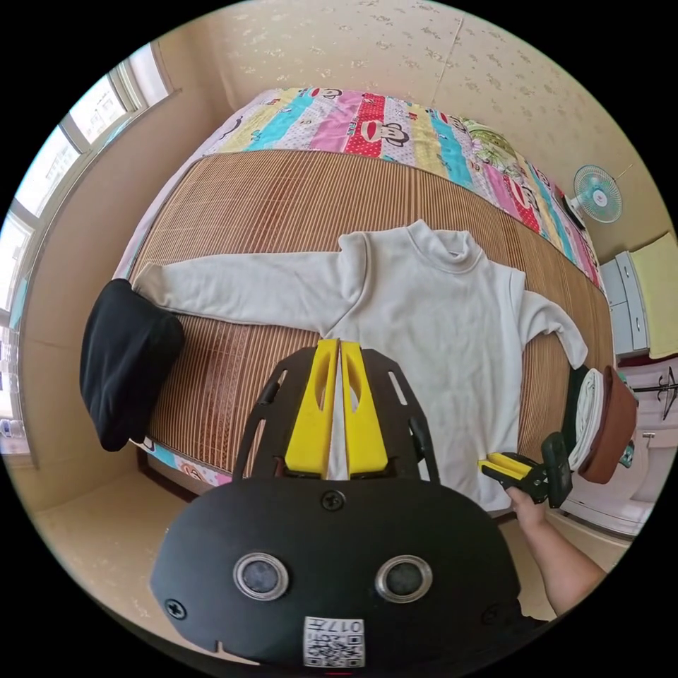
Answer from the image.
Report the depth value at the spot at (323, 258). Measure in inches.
Roughly 13.6 in.
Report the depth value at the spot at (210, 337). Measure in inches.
Roughly 12.9 in.
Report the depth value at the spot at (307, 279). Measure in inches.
Roughly 13.3 in.
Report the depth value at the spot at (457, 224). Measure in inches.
Roughly 15.6 in.
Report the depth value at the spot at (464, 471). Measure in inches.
Roughly 12.7 in.
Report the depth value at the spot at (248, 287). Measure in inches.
Roughly 13.0 in.
